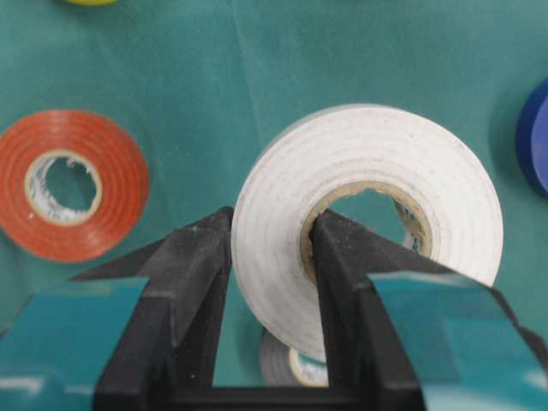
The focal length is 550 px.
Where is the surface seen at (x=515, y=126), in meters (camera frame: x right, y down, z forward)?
(0.127, -0.038, 0.277)

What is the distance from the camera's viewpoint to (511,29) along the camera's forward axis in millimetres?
269

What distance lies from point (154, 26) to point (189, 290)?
0.673 ft

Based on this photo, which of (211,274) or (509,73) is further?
(509,73)

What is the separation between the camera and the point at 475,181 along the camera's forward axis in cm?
13.5

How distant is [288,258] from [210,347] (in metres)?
0.030

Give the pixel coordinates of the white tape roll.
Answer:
(364, 218)

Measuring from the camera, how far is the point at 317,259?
13.4 cm

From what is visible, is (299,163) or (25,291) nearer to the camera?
(299,163)

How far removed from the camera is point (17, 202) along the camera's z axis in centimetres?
26.6

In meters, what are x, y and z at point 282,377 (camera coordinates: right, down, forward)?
(0.008, 0.093, 0.286)

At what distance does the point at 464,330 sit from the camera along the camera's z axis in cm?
7.4

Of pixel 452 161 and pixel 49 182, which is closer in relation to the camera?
pixel 452 161

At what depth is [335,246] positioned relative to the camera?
0.111 meters

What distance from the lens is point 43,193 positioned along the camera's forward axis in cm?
27.0

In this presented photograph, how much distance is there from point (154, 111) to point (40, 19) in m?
0.071

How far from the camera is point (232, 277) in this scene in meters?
0.291

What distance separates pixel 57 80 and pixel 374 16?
6.35 inches
